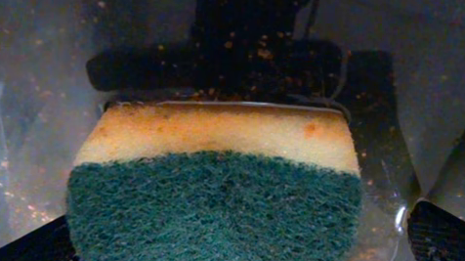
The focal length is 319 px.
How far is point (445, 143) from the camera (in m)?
0.087
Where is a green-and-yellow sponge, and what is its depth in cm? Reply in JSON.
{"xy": [218, 193], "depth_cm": 6.2}
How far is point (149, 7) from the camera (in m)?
0.069
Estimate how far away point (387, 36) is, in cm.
7.4
